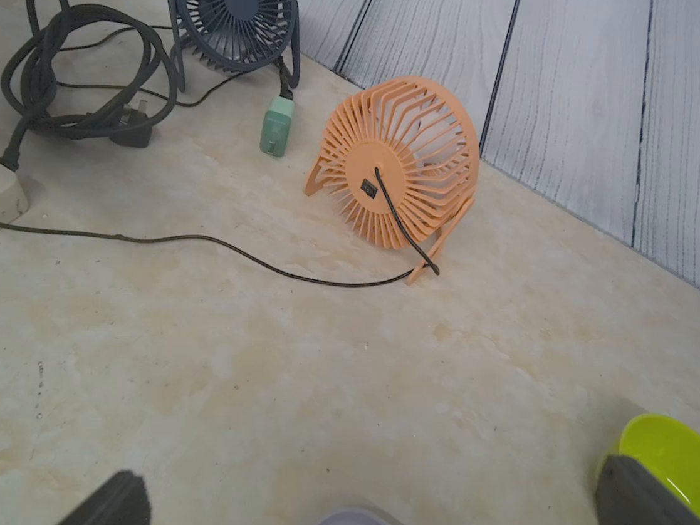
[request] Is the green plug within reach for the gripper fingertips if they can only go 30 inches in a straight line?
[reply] yep
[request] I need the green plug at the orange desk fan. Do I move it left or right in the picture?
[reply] right
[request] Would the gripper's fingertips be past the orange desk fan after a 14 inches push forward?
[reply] yep
